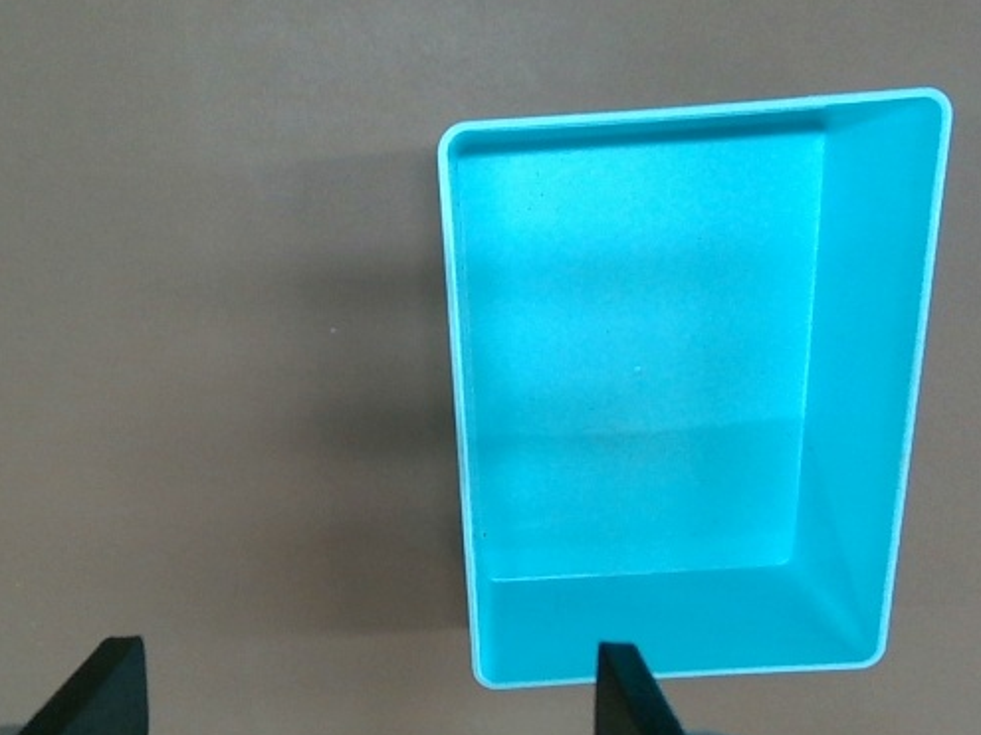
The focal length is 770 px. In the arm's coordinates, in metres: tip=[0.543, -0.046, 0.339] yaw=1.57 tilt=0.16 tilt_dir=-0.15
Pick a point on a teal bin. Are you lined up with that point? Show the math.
Teal bin: at (690, 290)
Spot straight below the gripper: (418, 334)
Offset right in the picture ≈ 0.171 m
Offset up in the picture ≈ 0.028 m
Picture right, in the arm's axes = (cos(yaw), sin(yaw)) = (cos(1.57), sin(1.57)) = (0.001, 1.000)
Picture up, in the arm's axes = (-sin(yaw), cos(yaw)) = (-1.000, 0.001)
Move = offset right × picture right + offset up × picture up = 0.171 × (0.001, 1.000) + 0.028 × (-1.000, 0.001) = (-0.028, 0.171) m
New position = tip + move = (0.543, -0.046) + (-0.028, 0.171) = (0.515, 0.125) m
Distance to move = √((-0.028)² + 0.171²) = 0.173 m
Lined up (within 0.02 m)? 0.173 ≥ 0.02, so no
